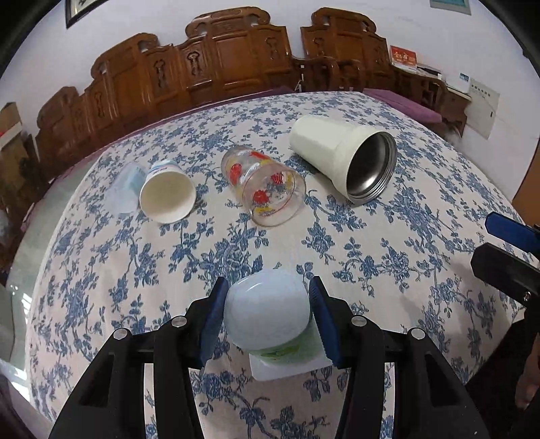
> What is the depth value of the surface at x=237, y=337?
96 millimeters from the camera.
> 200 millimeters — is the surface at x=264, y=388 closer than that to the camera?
Yes.
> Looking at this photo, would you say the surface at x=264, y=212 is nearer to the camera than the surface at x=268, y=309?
No.
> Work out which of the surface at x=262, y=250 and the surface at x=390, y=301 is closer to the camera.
The closer one is the surface at x=390, y=301.
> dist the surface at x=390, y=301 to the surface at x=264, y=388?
The distance is about 129 millimeters.
